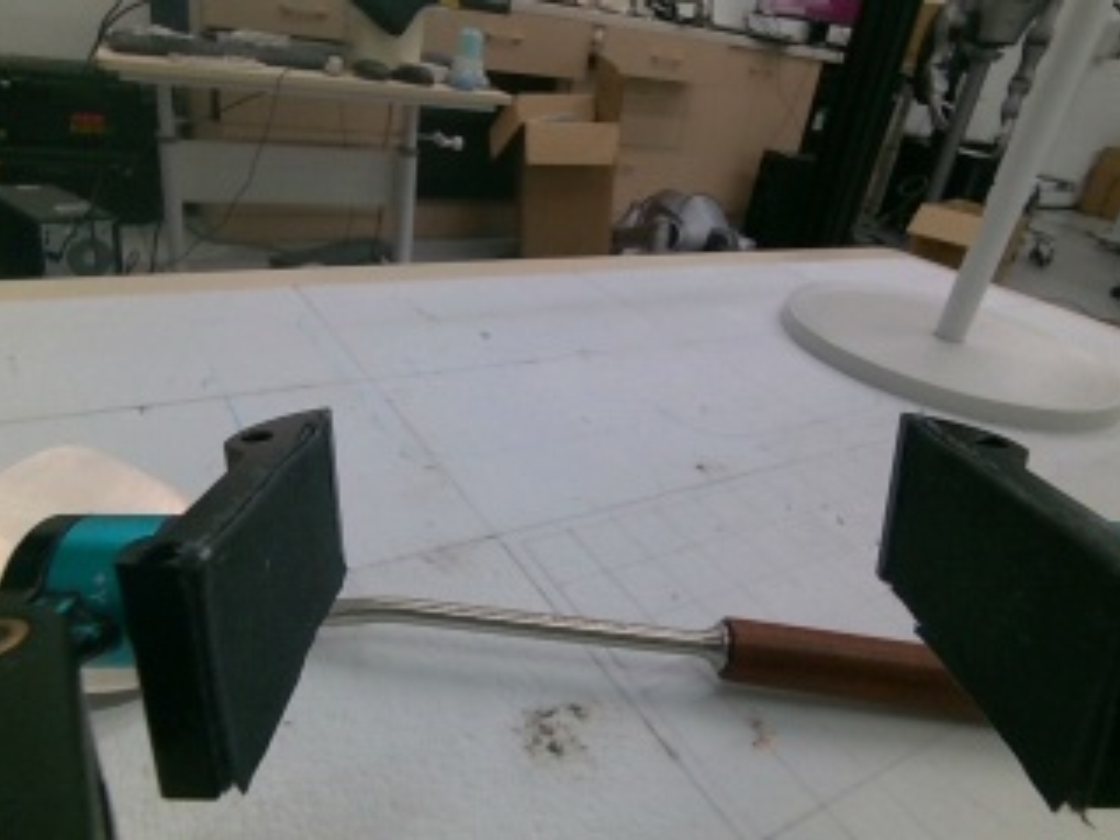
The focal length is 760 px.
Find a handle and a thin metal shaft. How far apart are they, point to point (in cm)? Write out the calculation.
Handle: at (887, 673), depth ≈ 20.6 cm
Thin metal shaft: at (355, 610), depth ≈ 20.8 cm
Gap across the image ≈ 14.7 cm
Depth gap = 20.8 - 20.6 = 0.2 cm
Straight-line distance = √(gap across the image² + depth gap²) = √(14.7² + 0.2²) = 14.7 cm
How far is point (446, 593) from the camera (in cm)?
23.2
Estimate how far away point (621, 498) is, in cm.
29.3
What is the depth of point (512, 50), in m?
2.558
